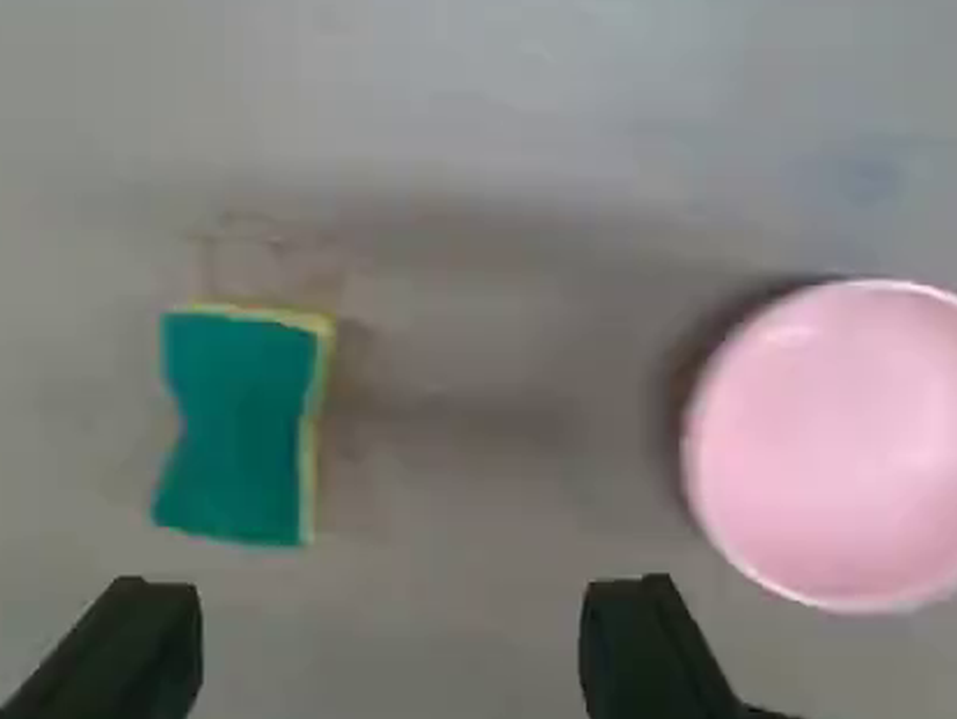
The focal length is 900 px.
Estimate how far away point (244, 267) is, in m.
0.401
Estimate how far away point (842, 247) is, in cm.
38.4
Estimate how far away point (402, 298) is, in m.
0.400
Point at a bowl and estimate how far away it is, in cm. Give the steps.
Position in the image: (870, 446)
Edge pixels: (870, 279), (870, 613)
Size in pixels = 613 - 279 = 334 px
Actual size ≈ 13.5 cm
Distance from the camera = focal length × actual size / size in pixels = 900 × 13.5 / 334 = 36.4 cm
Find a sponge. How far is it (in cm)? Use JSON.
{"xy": [242, 425], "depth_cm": 39.4}
